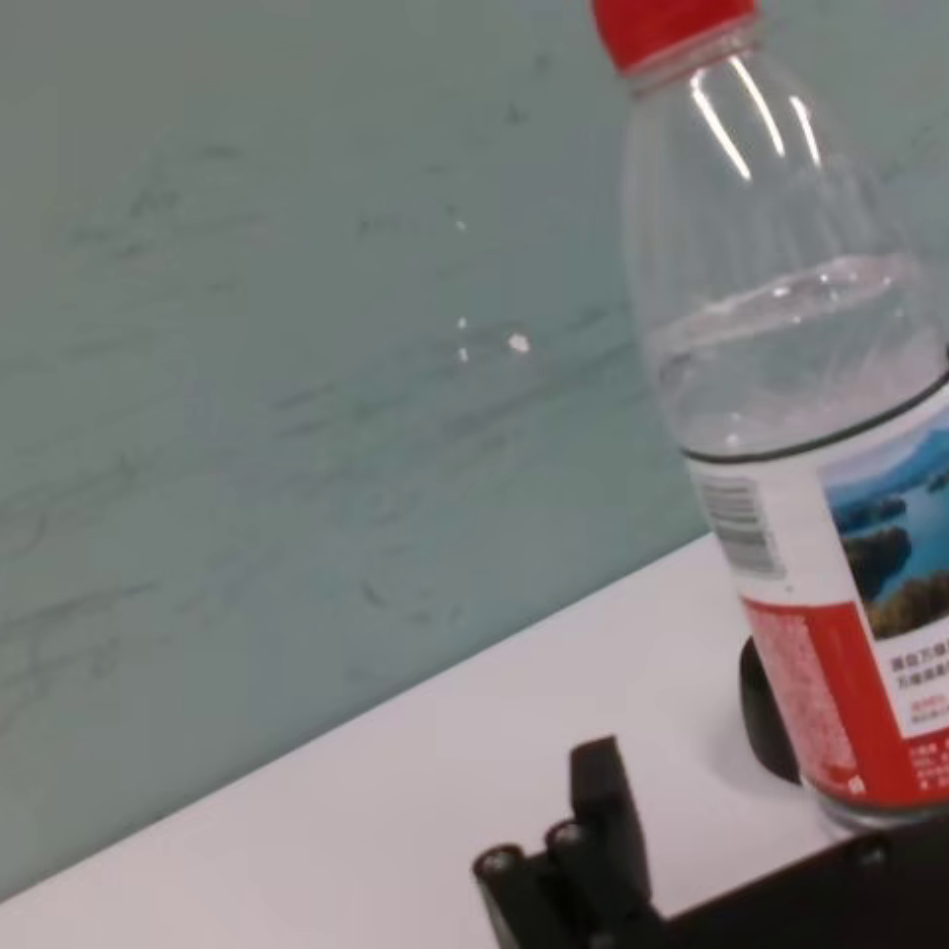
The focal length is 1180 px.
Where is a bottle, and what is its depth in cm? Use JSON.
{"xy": [807, 390], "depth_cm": 24.0}
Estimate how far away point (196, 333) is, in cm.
48.0
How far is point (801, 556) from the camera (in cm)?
25.3
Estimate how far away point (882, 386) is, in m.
0.240
